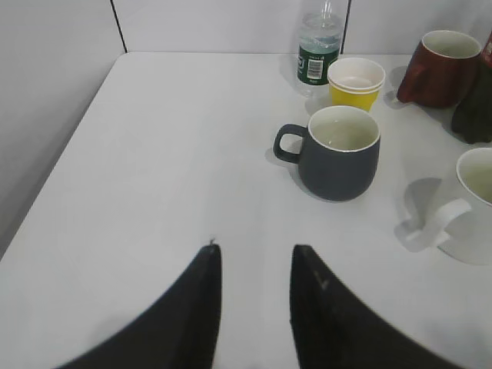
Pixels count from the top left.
Hey, how wide's the gray cup located at (338, 154)?
Answer:
My estimate is 10.4 cm.
Compute the depth of the red mug located at (442, 68) in camera coordinates.
Answer:
Somewhere near 51.3 cm.
